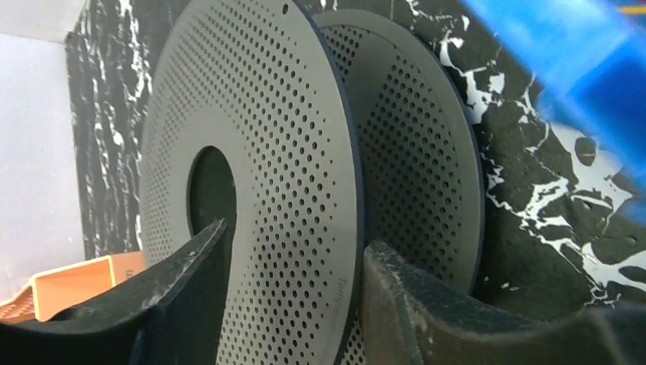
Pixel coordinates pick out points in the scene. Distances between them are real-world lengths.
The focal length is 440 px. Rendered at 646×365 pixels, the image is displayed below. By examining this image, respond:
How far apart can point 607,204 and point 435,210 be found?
0.061 m

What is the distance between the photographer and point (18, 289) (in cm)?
56.1

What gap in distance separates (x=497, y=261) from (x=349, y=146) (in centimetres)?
8.5

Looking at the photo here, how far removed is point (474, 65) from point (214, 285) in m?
0.135

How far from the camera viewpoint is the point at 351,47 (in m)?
0.220

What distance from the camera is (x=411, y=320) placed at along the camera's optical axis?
7.9cm

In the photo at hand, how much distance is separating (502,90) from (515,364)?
0.482 ft

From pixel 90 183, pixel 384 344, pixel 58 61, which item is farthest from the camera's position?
pixel 58 61

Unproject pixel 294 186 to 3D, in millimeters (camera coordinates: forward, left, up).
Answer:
(153, 10, -1)

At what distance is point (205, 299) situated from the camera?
0.110m

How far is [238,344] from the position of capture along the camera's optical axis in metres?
0.178

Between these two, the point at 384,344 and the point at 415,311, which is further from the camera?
the point at 384,344

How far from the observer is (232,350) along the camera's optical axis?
0.594 feet

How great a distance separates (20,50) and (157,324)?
75.7 cm

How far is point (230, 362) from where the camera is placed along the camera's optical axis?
181 millimetres

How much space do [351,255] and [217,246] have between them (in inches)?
1.60

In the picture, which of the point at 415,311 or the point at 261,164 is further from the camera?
the point at 261,164

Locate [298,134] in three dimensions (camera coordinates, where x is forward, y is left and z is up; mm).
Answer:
(150, 9, 16)

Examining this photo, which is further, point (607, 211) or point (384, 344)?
point (607, 211)

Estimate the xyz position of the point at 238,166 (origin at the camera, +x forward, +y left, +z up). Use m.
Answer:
(0.179, 0.036, 0.006)

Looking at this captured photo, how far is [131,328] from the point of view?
0.208 ft

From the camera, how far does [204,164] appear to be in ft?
0.670

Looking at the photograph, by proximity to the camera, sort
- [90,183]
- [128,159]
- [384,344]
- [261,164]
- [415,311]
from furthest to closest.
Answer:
[90,183], [128,159], [261,164], [384,344], [415,311]
